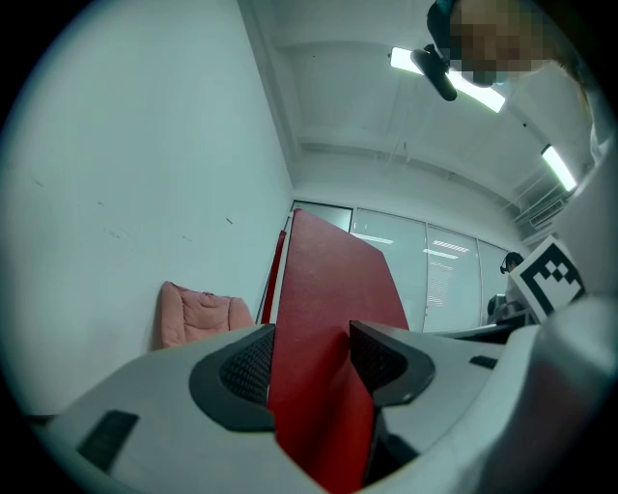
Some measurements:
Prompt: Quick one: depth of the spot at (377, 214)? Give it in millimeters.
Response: It's about 1937mm away.

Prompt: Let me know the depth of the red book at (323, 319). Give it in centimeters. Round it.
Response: The camera is 11cm from the red book at (323, 319).

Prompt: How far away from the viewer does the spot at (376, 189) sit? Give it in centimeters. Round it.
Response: The spot at (376, 189) sits about 206cm away.

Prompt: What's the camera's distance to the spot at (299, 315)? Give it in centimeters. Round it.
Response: The camera is 11cm from the spot at (299, 315).

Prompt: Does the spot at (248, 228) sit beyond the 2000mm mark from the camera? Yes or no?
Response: No.

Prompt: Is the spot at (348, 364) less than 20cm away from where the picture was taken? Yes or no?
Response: Yes.

